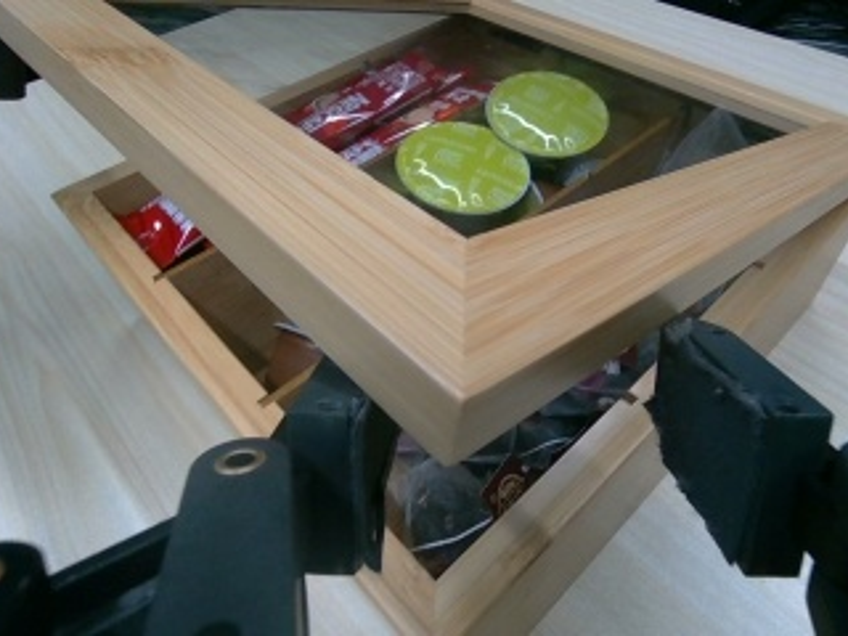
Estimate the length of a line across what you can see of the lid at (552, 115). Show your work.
Physical span ≈ 5.2 cm
Edge pixels: (488, 115), (608, 115)
Span in pixels = 608 - 488 = 120 px
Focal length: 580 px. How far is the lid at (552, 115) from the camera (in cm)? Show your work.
Distance = focal length × physical span / span in pixels = 580 × 5.2 / 120 = 25.1 cm
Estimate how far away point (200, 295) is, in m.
0.20
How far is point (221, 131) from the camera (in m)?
0.10
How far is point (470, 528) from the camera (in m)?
0.17
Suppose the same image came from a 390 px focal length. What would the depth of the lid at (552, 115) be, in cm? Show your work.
Distance = focal length × physical span / span in pixels = 390 × 5.2 / 120 = 16.9 cm
